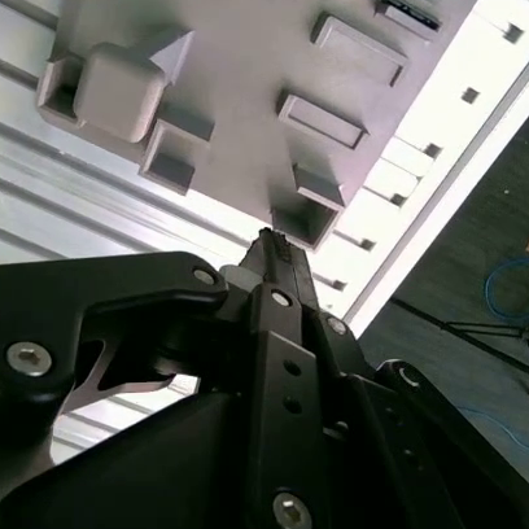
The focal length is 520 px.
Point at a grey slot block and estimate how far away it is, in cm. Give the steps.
Location: (301, 114)
Opposite edges: (282, 105), (360, 142)
Apparent size = √((360 − 282)² + (142 − 105)²) = 86 px
Real size ≈ 5.6 cm
Distance from the camera = focal length × real size ÷ apparent size = 520 × 5.6 ÷ 86 = 33.9 cm
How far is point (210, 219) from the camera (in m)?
0.38
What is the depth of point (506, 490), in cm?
9.4
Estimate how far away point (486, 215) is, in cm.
125.5
